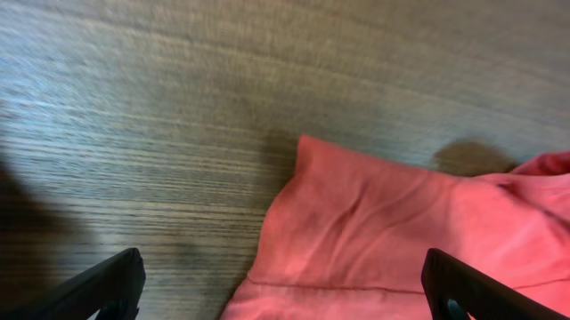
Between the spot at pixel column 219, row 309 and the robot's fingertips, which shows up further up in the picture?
the robot's fingertips
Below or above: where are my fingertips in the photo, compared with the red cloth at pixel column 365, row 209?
below
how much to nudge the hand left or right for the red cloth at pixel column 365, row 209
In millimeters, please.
right: 40 millimeters
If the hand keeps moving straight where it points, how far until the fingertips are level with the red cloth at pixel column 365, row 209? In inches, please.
~1.8 inches
